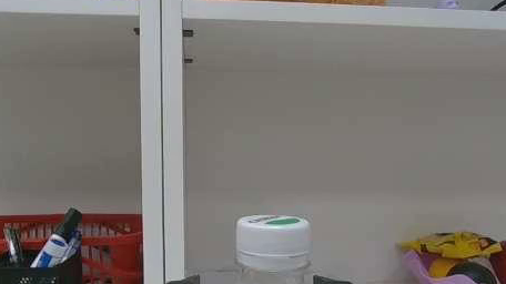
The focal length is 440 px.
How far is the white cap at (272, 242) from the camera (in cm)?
17.8
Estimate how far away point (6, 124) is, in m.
0.608
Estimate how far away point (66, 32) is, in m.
0.442
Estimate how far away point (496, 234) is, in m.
0.706
